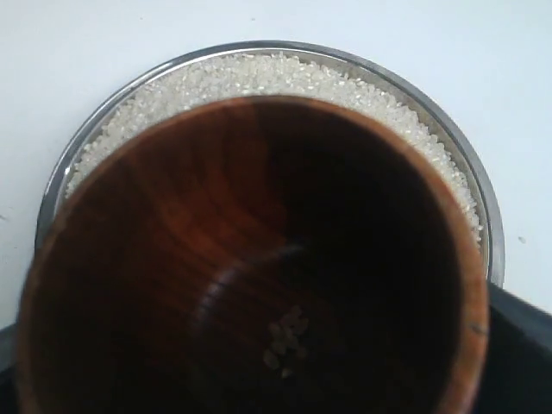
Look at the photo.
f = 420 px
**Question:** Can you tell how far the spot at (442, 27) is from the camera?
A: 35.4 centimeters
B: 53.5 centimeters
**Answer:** A

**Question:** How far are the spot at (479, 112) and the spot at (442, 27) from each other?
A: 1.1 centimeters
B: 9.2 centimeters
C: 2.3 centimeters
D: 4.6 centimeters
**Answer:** B

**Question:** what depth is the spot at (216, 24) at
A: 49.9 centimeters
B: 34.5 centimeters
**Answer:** B

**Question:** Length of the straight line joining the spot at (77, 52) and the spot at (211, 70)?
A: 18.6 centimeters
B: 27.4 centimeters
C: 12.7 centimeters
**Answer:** C

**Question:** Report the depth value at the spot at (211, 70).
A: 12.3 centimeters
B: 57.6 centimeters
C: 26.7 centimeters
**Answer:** C

